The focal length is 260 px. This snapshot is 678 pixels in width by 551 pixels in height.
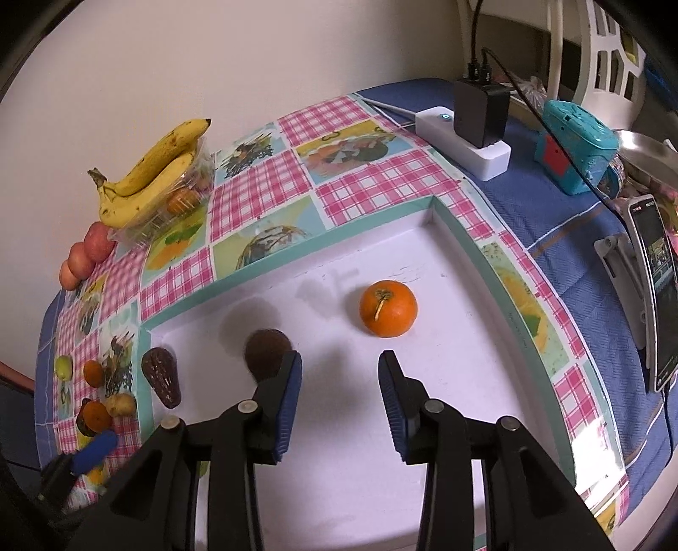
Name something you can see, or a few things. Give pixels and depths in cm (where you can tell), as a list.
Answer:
- long brown fruit (161, 378): 17.7 cm
- orange (387, 307): 15.0 cm
- round brown fruit (265, 352)
- stand (626, 288)
- charger (465, 127): 19.6 cm
- teal box (576, 143)

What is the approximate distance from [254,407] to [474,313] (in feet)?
0.499

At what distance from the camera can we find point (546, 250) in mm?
166

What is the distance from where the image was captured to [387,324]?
151 mm

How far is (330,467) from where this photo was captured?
14.2 cm

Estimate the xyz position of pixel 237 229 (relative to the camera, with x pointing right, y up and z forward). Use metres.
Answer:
(-0.104, 0.064, 0.251)

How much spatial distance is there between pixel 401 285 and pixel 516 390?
107 millimetres

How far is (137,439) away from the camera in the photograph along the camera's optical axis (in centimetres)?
18.1

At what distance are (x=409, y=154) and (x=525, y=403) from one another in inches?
9.82

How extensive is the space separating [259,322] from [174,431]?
14.4 cm

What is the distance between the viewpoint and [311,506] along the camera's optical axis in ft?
0.429

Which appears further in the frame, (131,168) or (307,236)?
(131,168)

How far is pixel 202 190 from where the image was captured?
30.4 cm

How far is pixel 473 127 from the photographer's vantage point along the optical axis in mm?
187

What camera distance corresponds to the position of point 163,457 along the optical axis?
0.161 ft

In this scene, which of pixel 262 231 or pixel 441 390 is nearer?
pixel 441 390

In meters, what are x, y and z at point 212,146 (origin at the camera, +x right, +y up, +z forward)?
(-0.225, 0.260, 0.375)

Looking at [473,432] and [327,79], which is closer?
[473,432]
